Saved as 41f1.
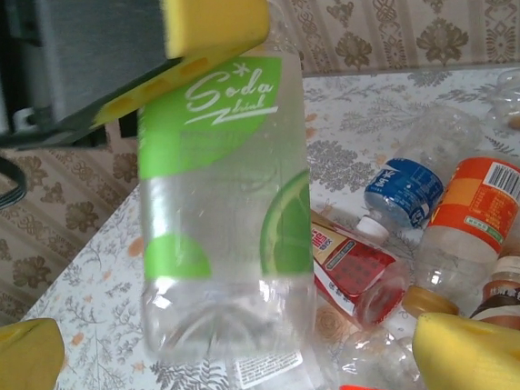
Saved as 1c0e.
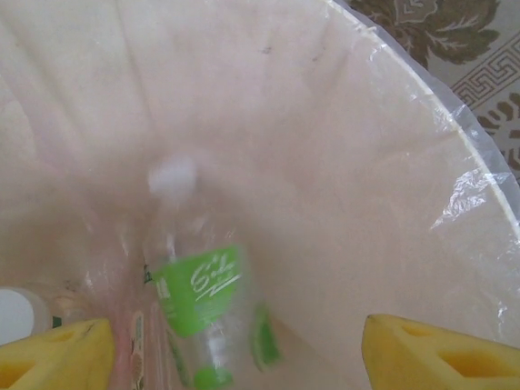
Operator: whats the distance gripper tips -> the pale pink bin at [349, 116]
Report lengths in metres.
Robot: 0.096
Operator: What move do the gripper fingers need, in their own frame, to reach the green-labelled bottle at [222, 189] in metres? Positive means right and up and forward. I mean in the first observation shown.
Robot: (-0.004, +0.027, +0.032)
